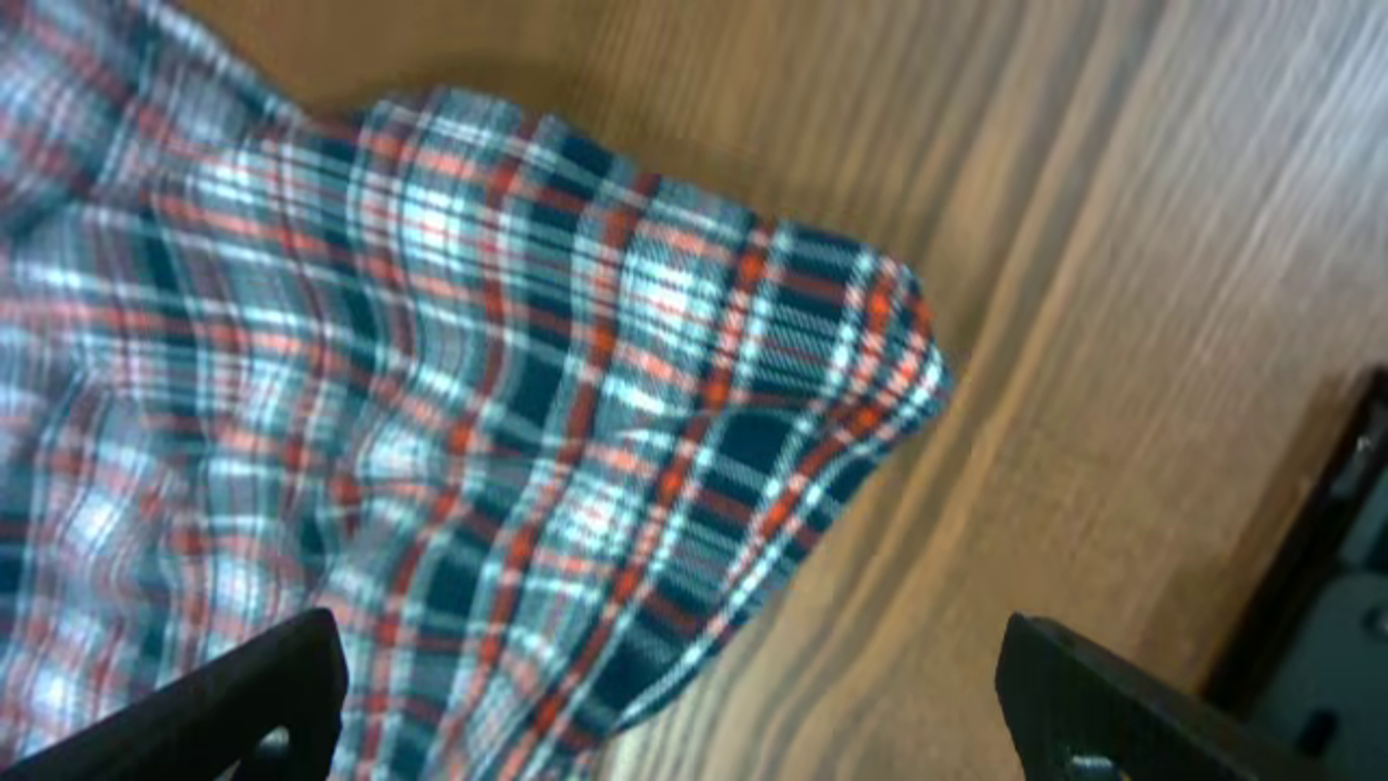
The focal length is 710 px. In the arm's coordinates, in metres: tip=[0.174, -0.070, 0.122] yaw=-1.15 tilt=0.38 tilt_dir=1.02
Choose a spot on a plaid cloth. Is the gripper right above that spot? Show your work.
Plaid cloth: at (441, 382)
Spot straight below the gripper: (779, 453)
Gap right in the picture ≈ -0.111 m
Gap up in the picture ≈ 0.020 m
Picture right, in the arm's axes = (cos(yaw), sin(yaw)) = (cos(-1.15), sin(-1.15)) = (0.408, -0.913)
Picture up, in the arm's axes = (-sin(yaw), cos(yaw)) = (0.913, 0.408)
Move = gap right × picture right + gap up × picture up = -0.111 × (0.408, -0.913) + 0.020 × (0.913, 0.408) = (-0.027, 0.110) m
Goal = tip + move = (0.174, -0.070) + (-0.027, 0.110) = (0.147, 0.040) m
Length of the move = √((-0.027)² + 0.110²) = 0.113 m
Lined up (within 0.02 m)? 0.113 ≥ 0.02, so no
